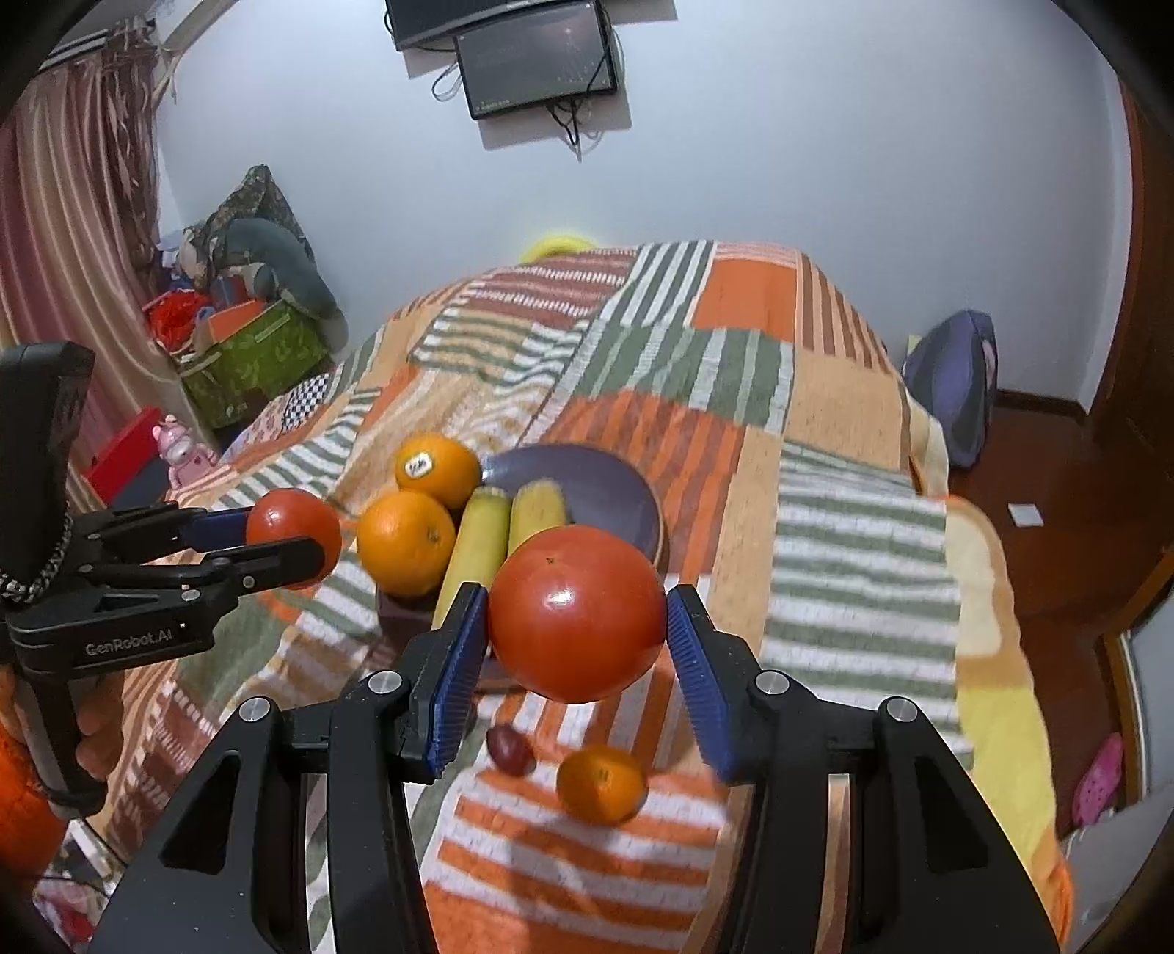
Input: width of the tomato at <577, 601> (metres)?
Output: 0.047
Input: Which is nearest the camera out of the dark purple plate at <605, 492> and the tomato at <577, 601>?
Output: tomato
